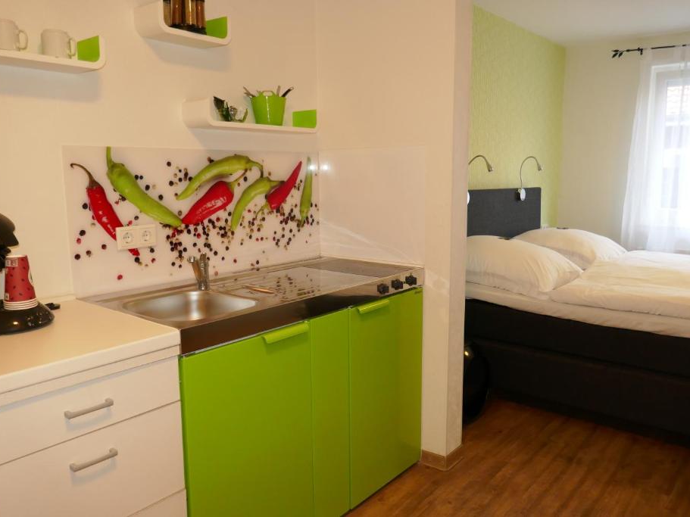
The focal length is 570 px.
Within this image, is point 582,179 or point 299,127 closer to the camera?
point 299,127

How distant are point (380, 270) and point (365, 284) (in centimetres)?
31

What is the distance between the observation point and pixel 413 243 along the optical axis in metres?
2.56

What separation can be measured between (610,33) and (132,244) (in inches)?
169

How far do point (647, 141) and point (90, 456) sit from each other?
4.81 meters

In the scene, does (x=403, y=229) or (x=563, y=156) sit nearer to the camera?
(x=403, y=229)

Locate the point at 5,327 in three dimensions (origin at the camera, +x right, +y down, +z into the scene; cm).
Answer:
(-89, 18, 150)

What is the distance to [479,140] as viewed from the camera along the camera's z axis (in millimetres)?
4055

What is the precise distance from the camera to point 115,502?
1463 millimetres

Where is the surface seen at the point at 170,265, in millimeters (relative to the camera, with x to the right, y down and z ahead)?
(-682, 27, 2233)

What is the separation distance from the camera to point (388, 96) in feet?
8.34

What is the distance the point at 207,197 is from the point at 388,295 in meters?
0.84

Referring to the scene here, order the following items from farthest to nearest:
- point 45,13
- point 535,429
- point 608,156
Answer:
1. point 608,156
2. point 535,429
3. point 45,13

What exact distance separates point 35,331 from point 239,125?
109 cm

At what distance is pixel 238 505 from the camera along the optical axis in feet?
5.86

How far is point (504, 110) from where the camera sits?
4.34 meters

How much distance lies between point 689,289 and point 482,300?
1057 mm

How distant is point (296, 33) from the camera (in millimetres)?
2673

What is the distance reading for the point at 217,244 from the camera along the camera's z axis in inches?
94.4

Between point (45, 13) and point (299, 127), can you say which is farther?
point (299, 127)

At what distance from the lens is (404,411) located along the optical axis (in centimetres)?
252

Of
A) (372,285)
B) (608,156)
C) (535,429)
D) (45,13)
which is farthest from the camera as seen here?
(608,156)

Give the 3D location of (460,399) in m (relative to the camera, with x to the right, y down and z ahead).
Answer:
(0.54, 0.66, 2.65)
